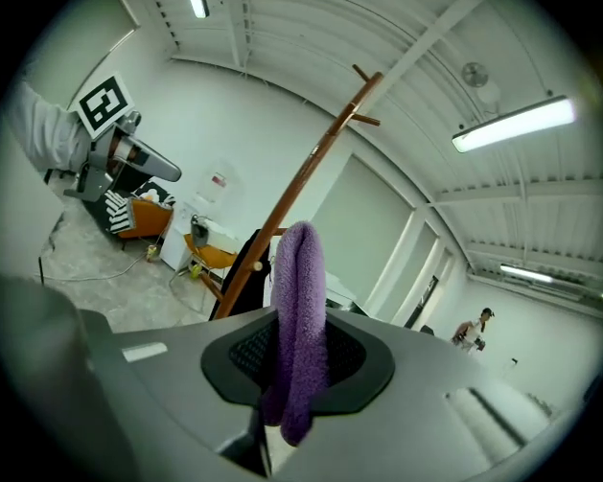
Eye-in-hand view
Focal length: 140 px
1. Check whether the distance from the camera to the pole at column 297, row 182 exceeds 0.14 meters. Reply YES or NO.
YES
2. How far is the point at column 406, row 282 from where the picture was taken? Tell me briefly.
Maybe 2.22 meters.
3. How much distance separates the camera from the point at column 416, row 238? Tell me briefly.
Depth: 2.00 meters.
4. What's the camera's distance to the point at column 321, row 221? Tell me briefly.
1.79 meters, roughly.
